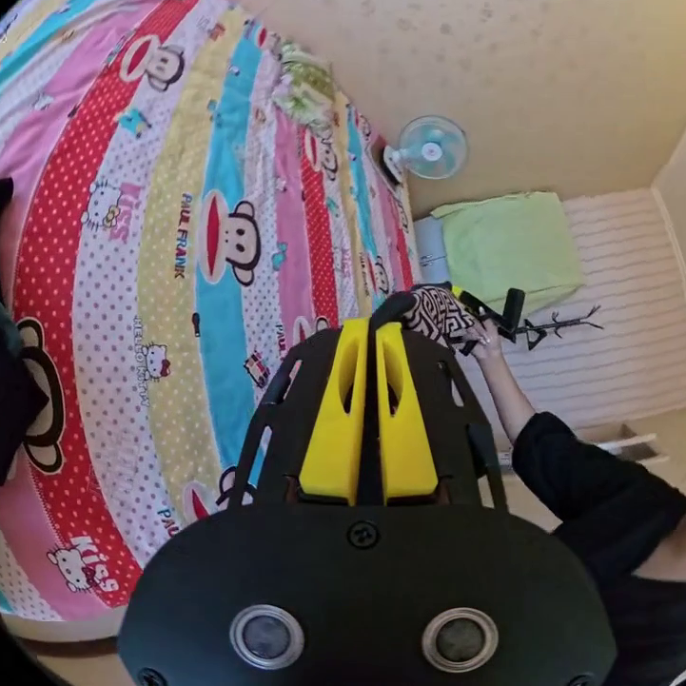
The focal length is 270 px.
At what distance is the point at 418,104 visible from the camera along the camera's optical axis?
2.949ft

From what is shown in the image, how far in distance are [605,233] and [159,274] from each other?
9.007 feet

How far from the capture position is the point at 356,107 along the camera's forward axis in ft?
3.03

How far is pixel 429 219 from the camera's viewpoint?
1884 mm

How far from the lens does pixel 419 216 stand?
1.95 meters

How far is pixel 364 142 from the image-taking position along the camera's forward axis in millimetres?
968

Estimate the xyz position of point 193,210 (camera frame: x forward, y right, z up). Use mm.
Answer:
(392, -264, 220)

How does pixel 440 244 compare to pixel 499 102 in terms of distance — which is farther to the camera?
pixel 440 244

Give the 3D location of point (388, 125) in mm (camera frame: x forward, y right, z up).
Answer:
(1043, 196, 1072)

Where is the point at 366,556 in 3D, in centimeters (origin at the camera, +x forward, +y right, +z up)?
(4.5, 0.4, -4.4)

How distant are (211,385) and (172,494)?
0.577ft

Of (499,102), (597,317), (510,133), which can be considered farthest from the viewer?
(597,317)

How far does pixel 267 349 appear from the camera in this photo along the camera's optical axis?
513 mm

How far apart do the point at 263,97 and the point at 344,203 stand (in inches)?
16.48

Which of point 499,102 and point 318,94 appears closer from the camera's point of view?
point 318,94

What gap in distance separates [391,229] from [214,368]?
91.3cm

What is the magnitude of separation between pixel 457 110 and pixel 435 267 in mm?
1136

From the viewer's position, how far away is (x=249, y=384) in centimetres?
46.3

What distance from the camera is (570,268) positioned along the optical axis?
1.43 metres

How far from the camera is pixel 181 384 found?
359mm

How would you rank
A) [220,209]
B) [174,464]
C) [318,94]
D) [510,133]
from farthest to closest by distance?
[510,133] → [318,94] → [220,209] → [174,464]

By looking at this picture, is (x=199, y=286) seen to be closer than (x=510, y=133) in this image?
Yes

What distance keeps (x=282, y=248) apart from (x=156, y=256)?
0.28 m
